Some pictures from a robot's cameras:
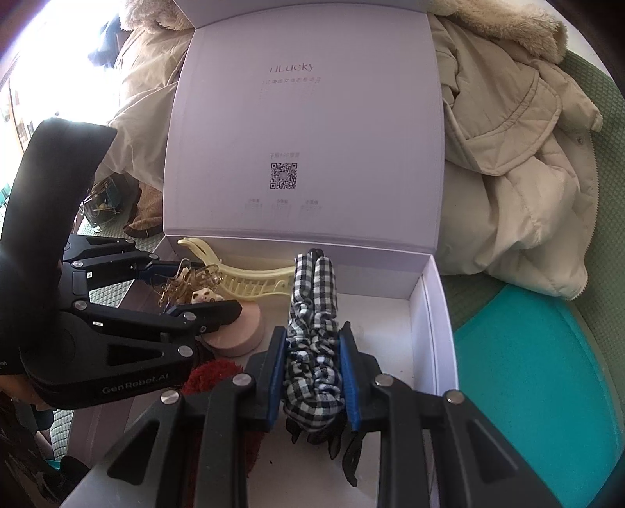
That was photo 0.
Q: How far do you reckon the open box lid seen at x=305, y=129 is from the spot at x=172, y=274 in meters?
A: ~0.141 m
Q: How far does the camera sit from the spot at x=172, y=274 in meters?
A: ~0.157 m
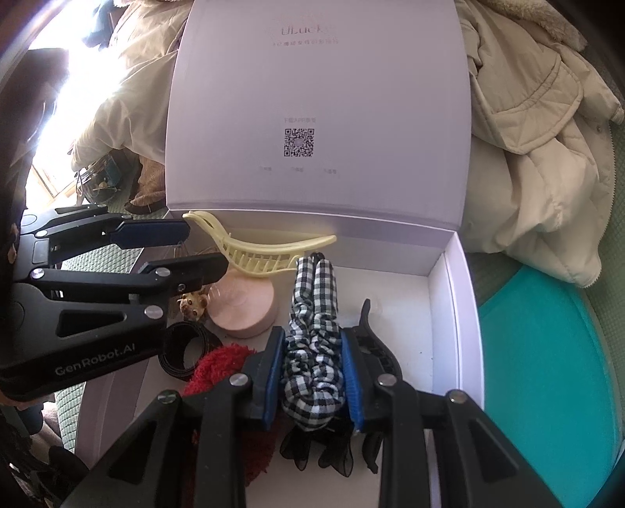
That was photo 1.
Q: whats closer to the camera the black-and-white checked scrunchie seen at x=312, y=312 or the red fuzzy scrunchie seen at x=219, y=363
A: the red fuzzy scrunchie
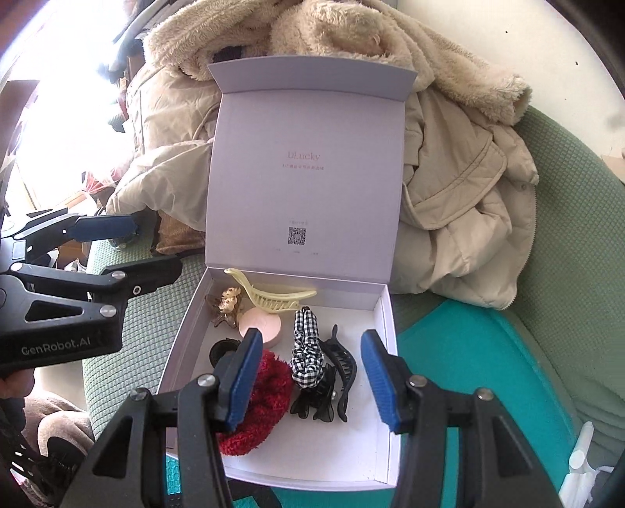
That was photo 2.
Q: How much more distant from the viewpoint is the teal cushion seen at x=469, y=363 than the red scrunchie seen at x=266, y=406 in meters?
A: ~0.078 m
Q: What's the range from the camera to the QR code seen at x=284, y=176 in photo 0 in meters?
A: ~0.158 m
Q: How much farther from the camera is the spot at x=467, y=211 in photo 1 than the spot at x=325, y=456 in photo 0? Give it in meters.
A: 0.034 m
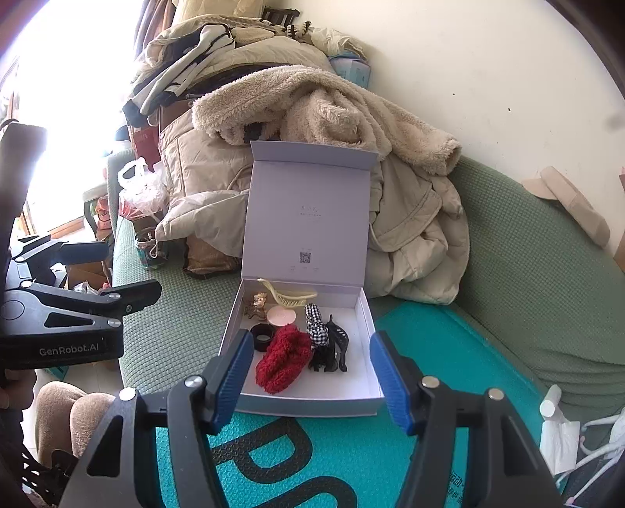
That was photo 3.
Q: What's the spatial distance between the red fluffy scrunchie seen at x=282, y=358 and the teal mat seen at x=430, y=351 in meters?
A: ~0.285 m
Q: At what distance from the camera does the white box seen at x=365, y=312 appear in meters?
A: ~0.409 m
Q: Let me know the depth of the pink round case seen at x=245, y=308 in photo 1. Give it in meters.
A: ~0.156 m
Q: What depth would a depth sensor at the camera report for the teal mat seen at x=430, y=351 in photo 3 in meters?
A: ~0.398 m
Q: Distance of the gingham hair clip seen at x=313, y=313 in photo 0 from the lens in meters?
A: ~0.118 m
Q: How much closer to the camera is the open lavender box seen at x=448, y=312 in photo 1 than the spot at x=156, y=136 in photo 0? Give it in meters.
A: 0.032 m
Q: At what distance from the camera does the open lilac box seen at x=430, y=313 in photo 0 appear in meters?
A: ~0.147 m
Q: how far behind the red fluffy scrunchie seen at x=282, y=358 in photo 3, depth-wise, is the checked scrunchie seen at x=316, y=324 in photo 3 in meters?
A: ~0.080 m
